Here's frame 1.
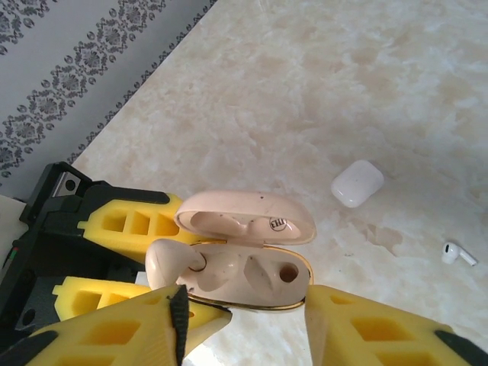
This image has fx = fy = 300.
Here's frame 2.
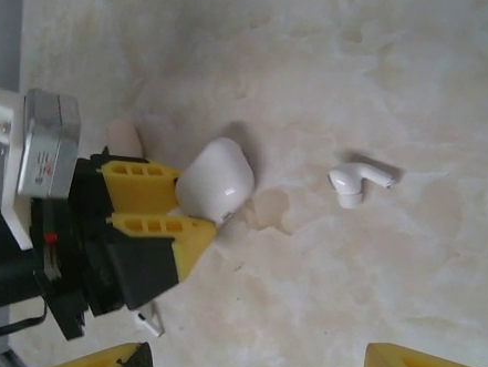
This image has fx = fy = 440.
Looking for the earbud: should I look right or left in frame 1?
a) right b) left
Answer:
a
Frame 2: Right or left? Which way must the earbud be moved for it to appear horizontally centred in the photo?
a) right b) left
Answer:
b
